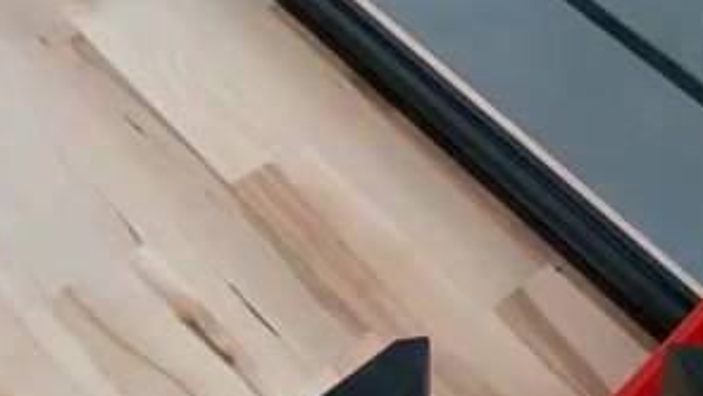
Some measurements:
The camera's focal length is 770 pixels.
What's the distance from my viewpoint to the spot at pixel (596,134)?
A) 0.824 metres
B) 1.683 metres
B)
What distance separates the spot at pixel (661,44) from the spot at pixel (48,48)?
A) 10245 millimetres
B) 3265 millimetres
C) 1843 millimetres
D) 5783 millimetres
C)
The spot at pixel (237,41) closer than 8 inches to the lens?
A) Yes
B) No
B)
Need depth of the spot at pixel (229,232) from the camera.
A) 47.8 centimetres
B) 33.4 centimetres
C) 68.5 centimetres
B)
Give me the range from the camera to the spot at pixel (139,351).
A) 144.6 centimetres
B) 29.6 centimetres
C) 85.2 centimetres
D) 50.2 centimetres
B)
